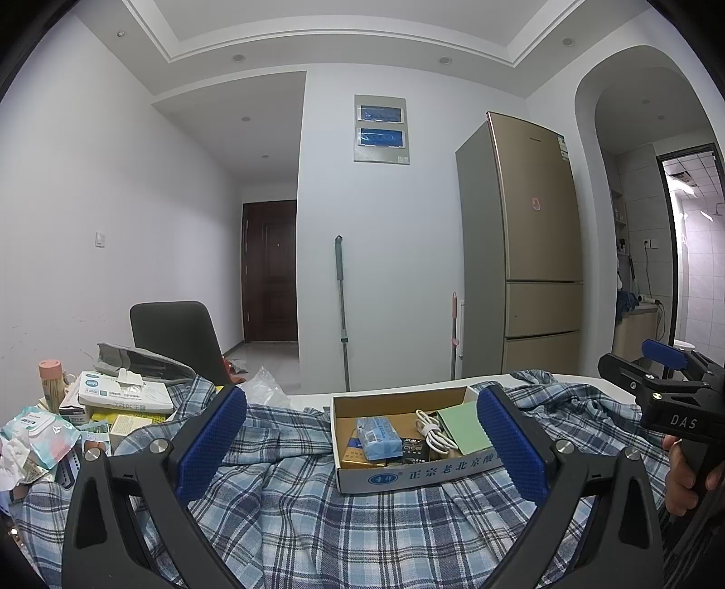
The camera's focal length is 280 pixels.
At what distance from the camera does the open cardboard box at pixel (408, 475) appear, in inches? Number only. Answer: 10.0
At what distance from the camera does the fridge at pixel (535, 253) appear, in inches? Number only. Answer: 41.5
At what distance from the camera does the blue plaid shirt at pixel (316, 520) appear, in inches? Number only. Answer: 7.8
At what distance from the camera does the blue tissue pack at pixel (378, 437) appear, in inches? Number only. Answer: 11.6
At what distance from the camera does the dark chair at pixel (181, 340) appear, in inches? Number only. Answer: 32.4
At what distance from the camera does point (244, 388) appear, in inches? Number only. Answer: 16.0
